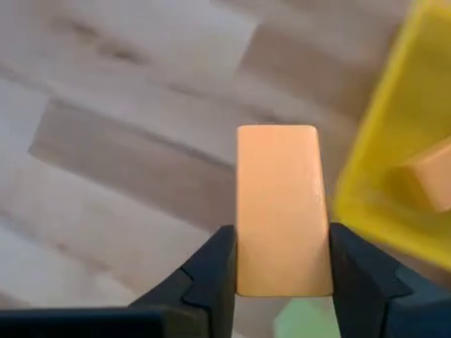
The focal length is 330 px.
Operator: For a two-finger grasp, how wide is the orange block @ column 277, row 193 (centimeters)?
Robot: About 2.7 cm
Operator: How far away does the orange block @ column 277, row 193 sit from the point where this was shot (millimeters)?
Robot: About 100 mm
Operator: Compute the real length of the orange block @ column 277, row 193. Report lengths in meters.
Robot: About 0.052 m
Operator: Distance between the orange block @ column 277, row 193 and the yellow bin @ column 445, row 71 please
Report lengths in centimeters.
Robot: About 16.9 cm
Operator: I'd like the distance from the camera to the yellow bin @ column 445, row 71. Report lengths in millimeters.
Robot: About 202 mm
